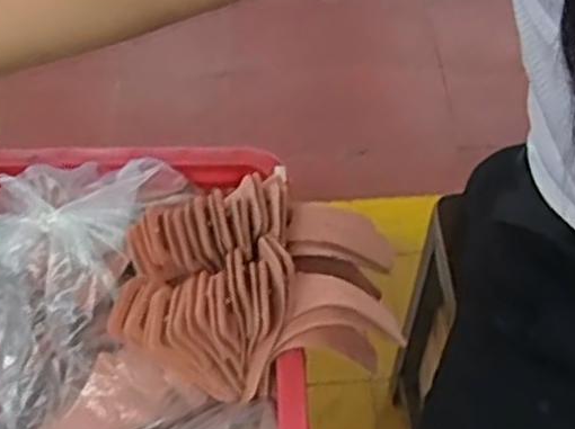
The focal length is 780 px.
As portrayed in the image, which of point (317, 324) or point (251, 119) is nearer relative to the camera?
point (317, 324)

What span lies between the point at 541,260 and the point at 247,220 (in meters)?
0.215

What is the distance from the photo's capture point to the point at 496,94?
55.50 inches

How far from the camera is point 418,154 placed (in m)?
1.373

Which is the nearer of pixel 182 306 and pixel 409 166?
pixel 182 306

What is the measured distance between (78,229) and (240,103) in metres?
0.782

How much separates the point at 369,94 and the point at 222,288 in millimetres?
941

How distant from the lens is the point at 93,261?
0.549 m

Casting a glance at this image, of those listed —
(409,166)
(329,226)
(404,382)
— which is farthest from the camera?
(409,166)

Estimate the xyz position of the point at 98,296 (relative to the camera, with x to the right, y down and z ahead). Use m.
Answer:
(-0.130, 0.056, 0.546)

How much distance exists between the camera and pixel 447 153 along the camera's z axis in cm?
137.4

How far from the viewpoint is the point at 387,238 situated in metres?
1.215

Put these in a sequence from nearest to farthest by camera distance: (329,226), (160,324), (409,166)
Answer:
(160,324) → (329,226) → (409,166)

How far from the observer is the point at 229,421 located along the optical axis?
1.743 ft

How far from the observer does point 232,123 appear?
130.9 centimetres

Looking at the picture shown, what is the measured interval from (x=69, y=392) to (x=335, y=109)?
90.9 centimetres

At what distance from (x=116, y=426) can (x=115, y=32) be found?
10.87 inches

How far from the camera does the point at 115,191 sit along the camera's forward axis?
59.1 cm

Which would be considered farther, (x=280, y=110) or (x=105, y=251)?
(x=280, y=110)

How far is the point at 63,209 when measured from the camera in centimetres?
56.1

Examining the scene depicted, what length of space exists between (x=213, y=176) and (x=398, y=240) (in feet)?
1.988

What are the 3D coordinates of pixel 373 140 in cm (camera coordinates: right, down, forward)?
(15.2, -13.1, 136.7)

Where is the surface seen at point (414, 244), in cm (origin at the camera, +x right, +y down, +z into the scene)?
(19.5, 4.7, 120.3)
